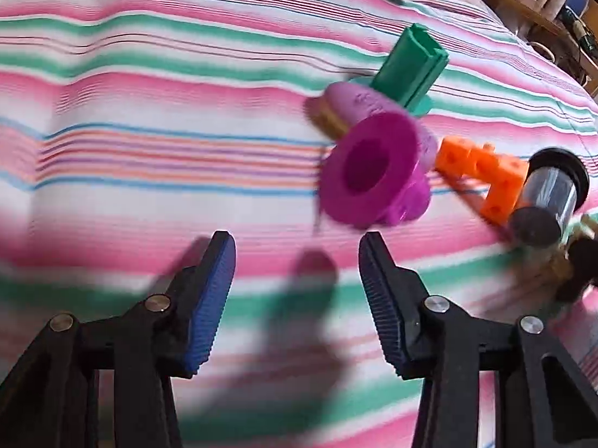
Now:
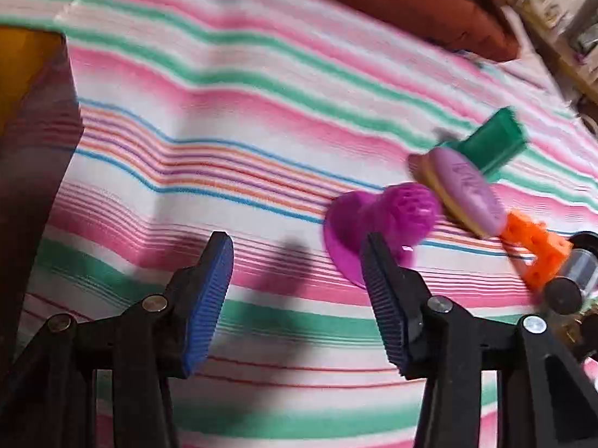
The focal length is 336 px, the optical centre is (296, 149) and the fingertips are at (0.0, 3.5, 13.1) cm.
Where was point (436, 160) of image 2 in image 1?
[332, 97]
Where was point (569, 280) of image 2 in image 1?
[538, 208]
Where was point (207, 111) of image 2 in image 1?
[78, 100]
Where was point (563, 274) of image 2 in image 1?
[530, 201]
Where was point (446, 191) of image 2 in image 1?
[350, 128]
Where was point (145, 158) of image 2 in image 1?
[19, 160]
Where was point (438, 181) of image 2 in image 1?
[340, 119]
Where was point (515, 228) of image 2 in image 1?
[454, 157]
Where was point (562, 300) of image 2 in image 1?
[535, 231]
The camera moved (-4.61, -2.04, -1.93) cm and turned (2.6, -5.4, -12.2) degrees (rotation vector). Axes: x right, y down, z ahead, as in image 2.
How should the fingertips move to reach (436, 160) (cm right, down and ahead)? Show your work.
In image 1: (332, 97)
Lens distortion: too large to triangulate
Depth ≈ 20.1 cm
Right of the camera ≈ 8.9 cm
Down from the camera ≈ 0.7 cm
Offset = (right, down, depth) − fingertips = (8.9, 0.7, 20.1) − (0.0, 3.5, 13.1) = (8.9, -2.8, 7.0) cm
Between the fingers? no
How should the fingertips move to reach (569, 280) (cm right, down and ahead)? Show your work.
In image 1: (538, 208)
Lens distortion: too large to triangulate
Depth ≈ 16.6 cm
Right of the camera ≈ 19.4 cm
Down from the camera ≈ 9.3 cm
Offset = (right, down, depth) − fingertips = (19.4, 9.3, 16.6) − (0.0, 3.5, 13.1) = (19.4, 5.8, 3.5) cm
Between the fingers? no
